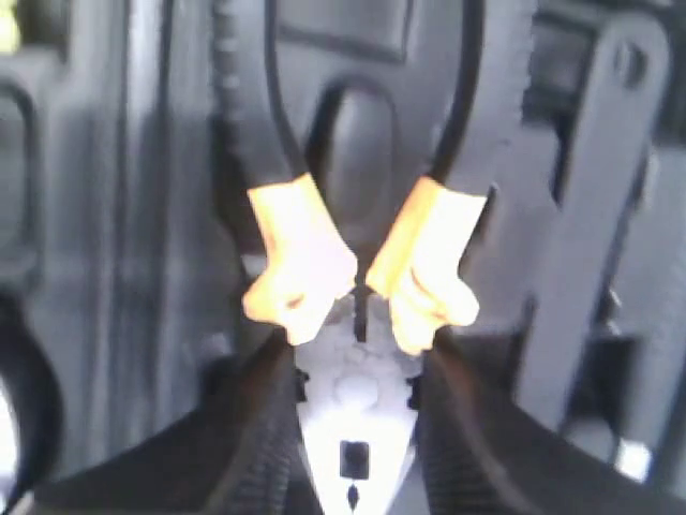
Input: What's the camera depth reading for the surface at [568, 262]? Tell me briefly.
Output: 140mm.
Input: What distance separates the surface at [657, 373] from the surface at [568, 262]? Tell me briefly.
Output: Somewhere around 57mm.
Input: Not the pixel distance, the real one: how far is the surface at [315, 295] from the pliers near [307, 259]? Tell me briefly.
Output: Somewhere around 7mm.
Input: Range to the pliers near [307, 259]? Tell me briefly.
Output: Close to 93mm.
